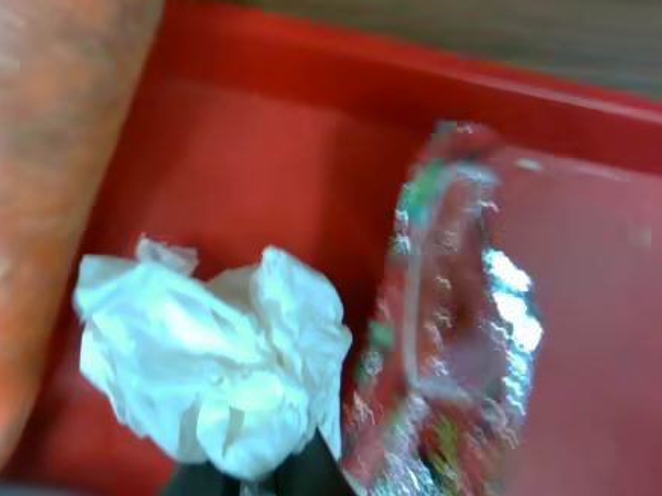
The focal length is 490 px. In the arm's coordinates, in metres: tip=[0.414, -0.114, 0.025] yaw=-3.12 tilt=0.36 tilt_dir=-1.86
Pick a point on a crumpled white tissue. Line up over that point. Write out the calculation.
Crumpled white tissue: pixel (211, 358)
Going straight down, the gripper lands at: (246, 357)
Error right in the image ≈ -0.009 m
Error up in the image ≈ 0.013 m
Image right, in the arm's axes = (cos(yaw), sin(yaw)) = (cos(-3.12), sin(-3.12)) = (-1.000, -0.022)
Image up, in the arm's axes = (-sin(yaw), cos(yaw)) = (0.022, -1.000)
Move = error right × image right + error up × image up = -0.009 × (-1.000, -0.022) + 0.013 × (0.022, -1.000) = (0.009, -0.013) m
Target = tip + move = (0.414, -0.114) + (0.009, -0.013) = (0.423, -0.127) m
Length of the move = √(0.009² + (-0.013)²) = 0.016 m
Lined up to begin with (within 0.02 m)? 0.016 < 0.02, so yes
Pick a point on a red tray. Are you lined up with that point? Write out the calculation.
Red tray: pixel (278, 55)
Going straight down, the gripper lands at: (246, 357)
Error right in the image ≈ 0.007 m
Error up in the image ≈ 0.072 m
Image right, in the arm's axes = (cos(yaw), sin(yaw)) = (cos(-3.12), sin(-3.12)) = (-1.000, -0.022)
Image up, in the arm's axes = (-sin(yaw), cos(yaw)) = (0.022, -1.000)
Move = error right × image right + error up × image up = 0.007 × (-1.000, -0.022) + 0.072 × (0.022, -1.000) = (-0.005, -0.072) m
Target = tip + move = (0.414, -0.114) + (-0.005, -0.072) = (0.409, -0.186) m
Length of the move = √((-0.005)² + (-0.072)²) = 0.072 m
Lined up (within 0.02 m)? 0.072 ≥ 0.02, so no
